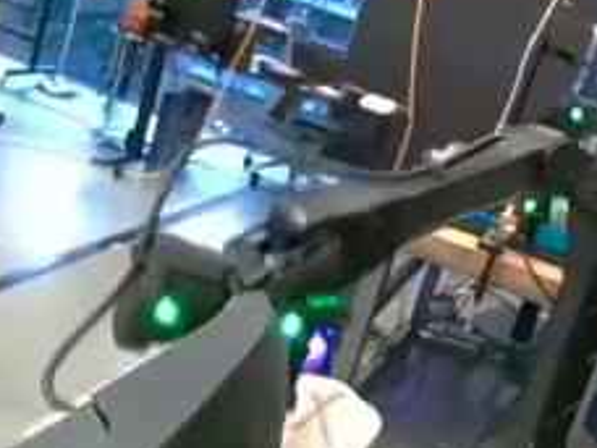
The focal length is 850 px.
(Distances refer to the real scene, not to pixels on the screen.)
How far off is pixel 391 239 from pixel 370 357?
2036 millimetres

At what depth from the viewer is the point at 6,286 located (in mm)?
2914

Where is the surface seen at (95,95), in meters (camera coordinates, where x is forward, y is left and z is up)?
(4.602, 1.040, 0.677)

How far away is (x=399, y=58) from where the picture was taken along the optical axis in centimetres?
415.6

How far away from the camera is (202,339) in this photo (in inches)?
3.62

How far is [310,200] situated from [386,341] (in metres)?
2.152

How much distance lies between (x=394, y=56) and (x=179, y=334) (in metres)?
3.749

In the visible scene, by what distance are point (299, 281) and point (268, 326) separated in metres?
0.481

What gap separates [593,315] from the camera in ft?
2.136

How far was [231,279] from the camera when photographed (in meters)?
0.581

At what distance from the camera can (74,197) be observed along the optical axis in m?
3.849

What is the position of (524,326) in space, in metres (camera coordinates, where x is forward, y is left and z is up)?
(2.980, -0.817, -0.367)

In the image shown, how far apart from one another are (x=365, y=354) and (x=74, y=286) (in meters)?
1.080

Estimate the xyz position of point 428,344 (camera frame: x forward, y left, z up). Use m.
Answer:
(2.899, -0.452, -0.412)

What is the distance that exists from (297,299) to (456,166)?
146mm

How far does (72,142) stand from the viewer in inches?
167.40

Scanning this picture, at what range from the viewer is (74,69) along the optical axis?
15.278ft

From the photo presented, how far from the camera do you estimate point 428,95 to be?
4.106m
